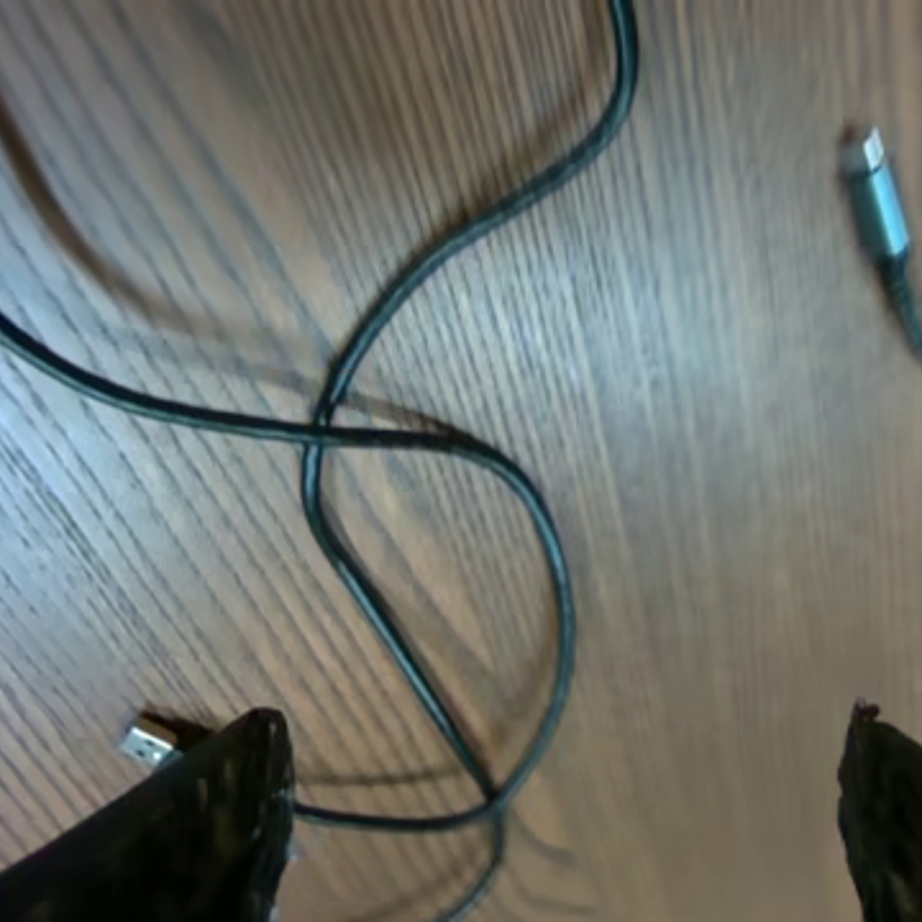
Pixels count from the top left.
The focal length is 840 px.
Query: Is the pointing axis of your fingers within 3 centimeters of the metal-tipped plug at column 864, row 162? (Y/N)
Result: N
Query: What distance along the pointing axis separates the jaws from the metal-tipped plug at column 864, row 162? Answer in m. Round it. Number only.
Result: 0.14
